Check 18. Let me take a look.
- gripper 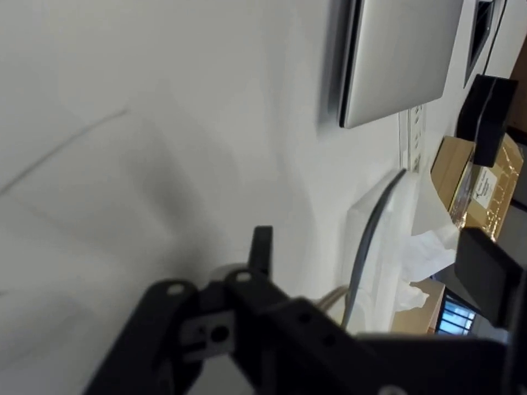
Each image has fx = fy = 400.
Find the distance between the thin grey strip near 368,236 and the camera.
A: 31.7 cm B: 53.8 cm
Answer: A
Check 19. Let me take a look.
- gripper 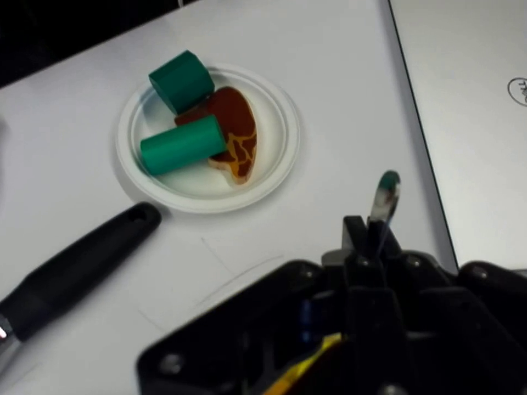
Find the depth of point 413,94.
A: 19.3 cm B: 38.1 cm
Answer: B
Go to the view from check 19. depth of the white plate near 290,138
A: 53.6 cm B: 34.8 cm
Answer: B
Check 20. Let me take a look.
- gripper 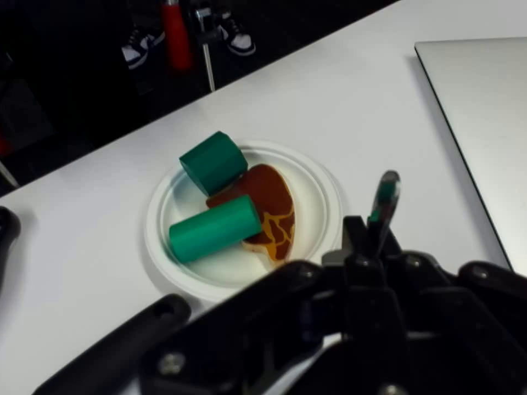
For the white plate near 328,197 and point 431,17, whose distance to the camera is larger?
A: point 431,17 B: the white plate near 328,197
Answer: A
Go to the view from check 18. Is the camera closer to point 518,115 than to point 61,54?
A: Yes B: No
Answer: B
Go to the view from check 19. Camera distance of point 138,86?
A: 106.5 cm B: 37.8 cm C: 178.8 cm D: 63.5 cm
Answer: B
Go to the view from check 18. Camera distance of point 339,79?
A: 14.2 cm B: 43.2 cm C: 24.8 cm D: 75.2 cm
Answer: C
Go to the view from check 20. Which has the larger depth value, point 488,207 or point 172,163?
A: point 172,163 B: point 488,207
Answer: A
